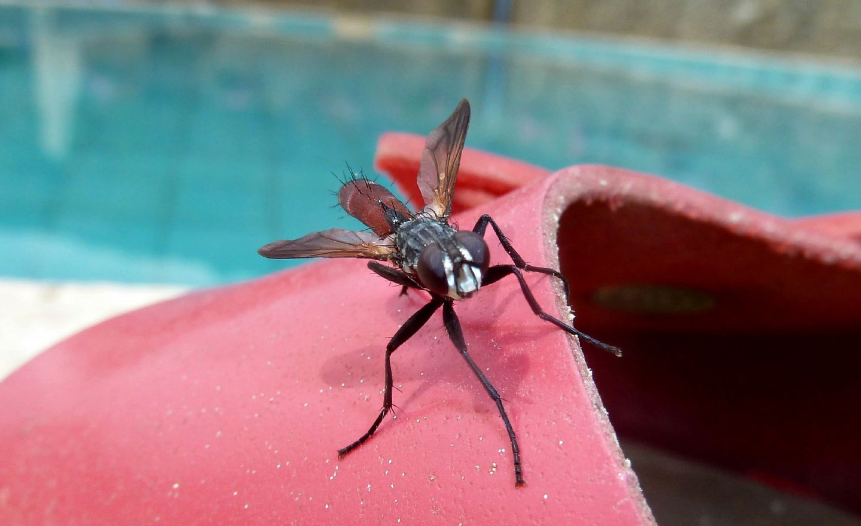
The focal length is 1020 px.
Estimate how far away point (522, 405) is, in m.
0.031
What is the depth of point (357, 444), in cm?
3.3
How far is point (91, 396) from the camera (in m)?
0.041
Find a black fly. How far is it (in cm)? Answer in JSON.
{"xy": [426, 254], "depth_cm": 3.6}
